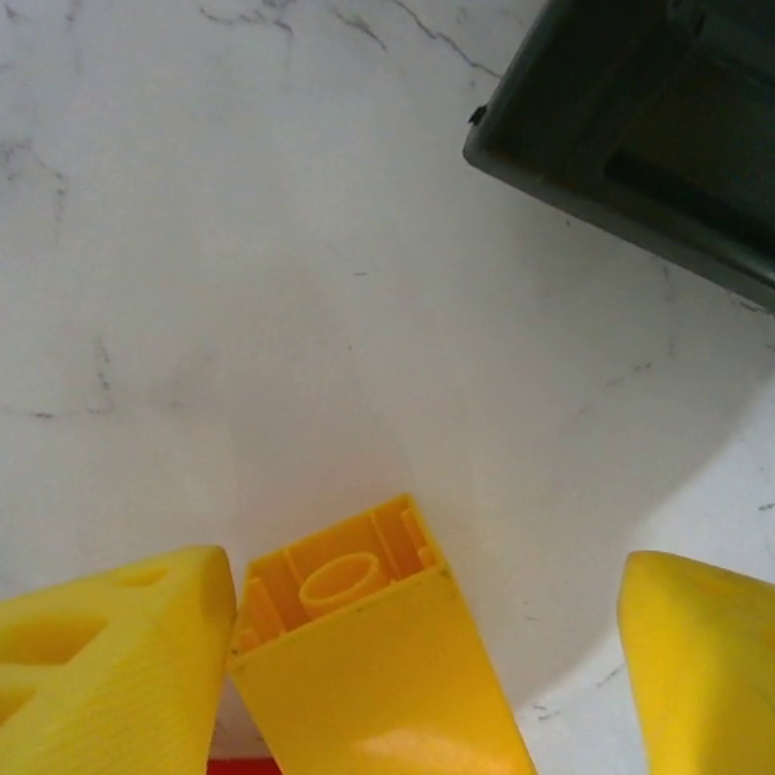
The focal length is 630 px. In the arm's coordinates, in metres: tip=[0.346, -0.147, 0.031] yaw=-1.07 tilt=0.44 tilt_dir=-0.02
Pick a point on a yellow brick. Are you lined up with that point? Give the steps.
Yellow brick: pixel (367, 648)
Where the gripper would land: (427, 581)
Gap right in the picture ≈ -0.011 m
Gap up in the picture ≈ -0.003 m
Picture right, in the arm's axes = (cos(yaw), sin(yaw)) = (cos(-1.07), sin(-1.07)) = (0.480, -0.877)
Picture up, in the arm's axes = (-sin(yaw), cos(yaw)) = (0.877, 0.480)
Move = gap right × picture right + gap up × picture up = -0.011 × (0.480, -0.877) + (-0.003) × (0.877, 0.480) = (-0.008, 0.008) m
Goal = tip + move = (0.346, -0.147) + (-0.008, 0.008) = (0.338, -0.139) m
Length of the move = √((-0.008)² + 0.008²) = 0.011 m
Lined up (within 0.02 m)? 0.011 < 0.02, so yes
